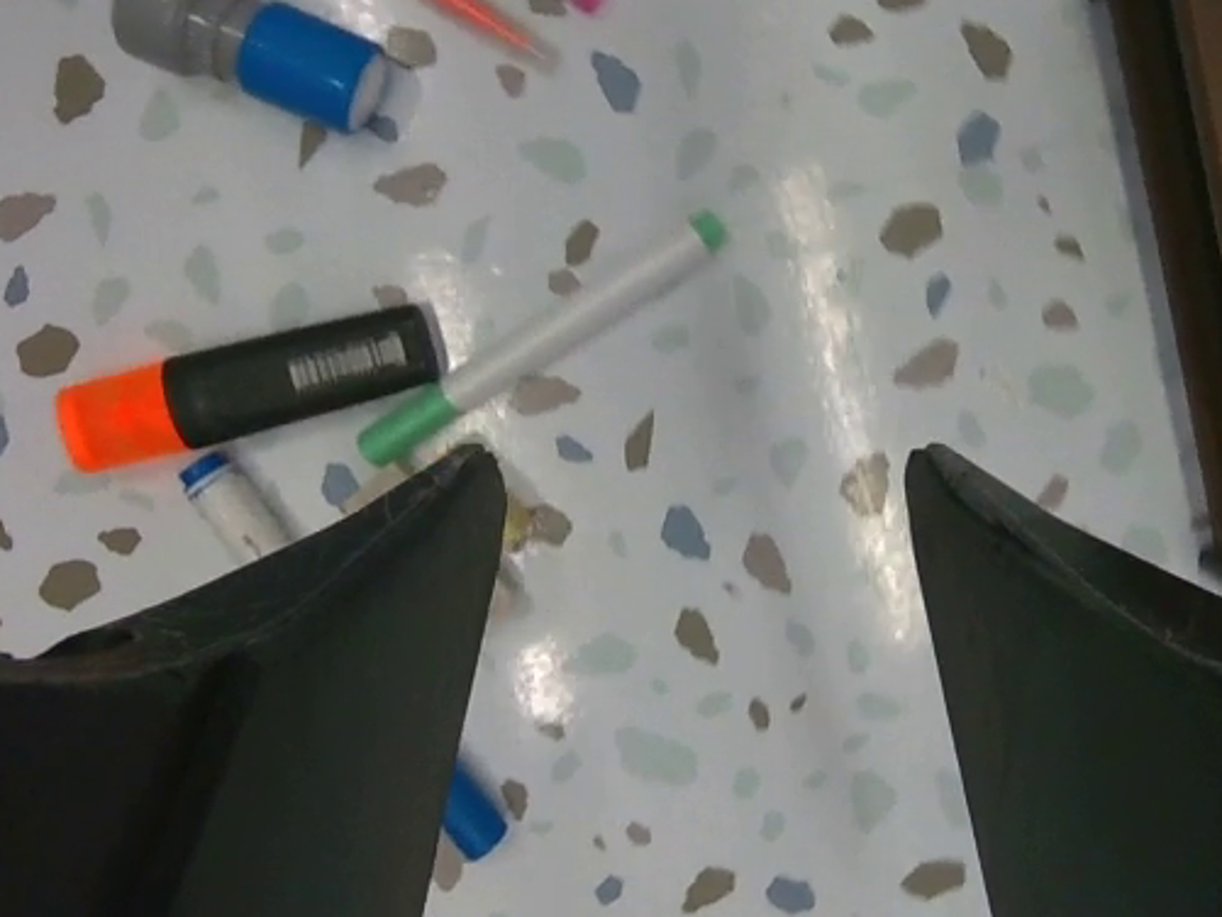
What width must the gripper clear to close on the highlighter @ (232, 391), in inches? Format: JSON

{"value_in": 1.0}

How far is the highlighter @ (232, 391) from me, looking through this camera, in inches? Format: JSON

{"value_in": 10.6}

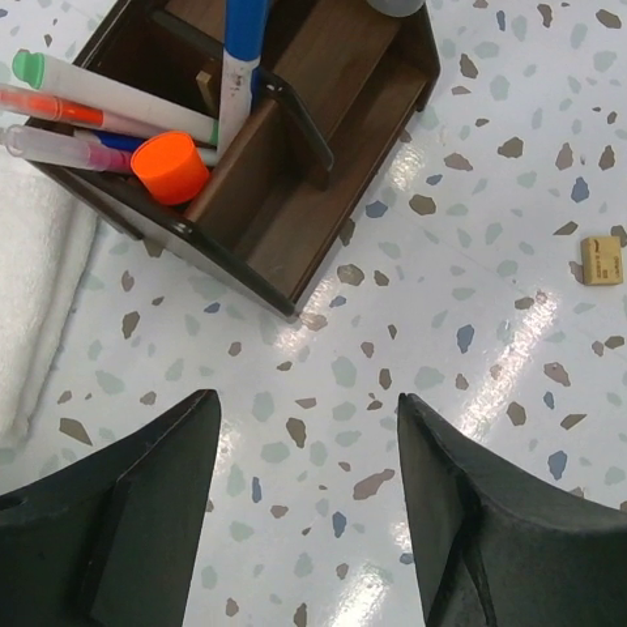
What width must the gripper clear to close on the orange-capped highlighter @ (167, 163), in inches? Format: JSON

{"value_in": 1.0}

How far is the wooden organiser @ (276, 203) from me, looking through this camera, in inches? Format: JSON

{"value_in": 12.0}

